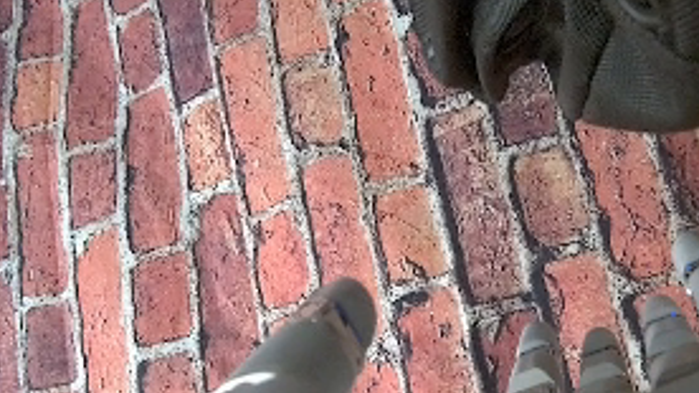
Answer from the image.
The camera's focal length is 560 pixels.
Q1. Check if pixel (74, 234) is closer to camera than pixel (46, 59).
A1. yep

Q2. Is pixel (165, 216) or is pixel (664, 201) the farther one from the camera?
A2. pixel (165, 216)

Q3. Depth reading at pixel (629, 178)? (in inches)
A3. 18.5

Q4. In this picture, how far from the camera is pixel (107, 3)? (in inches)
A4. 32.3

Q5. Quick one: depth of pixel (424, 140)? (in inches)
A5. 22.3

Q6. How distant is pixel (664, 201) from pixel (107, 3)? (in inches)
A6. 27.4

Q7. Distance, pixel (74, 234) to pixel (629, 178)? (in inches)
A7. 23.5

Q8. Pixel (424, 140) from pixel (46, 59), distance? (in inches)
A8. 20.0

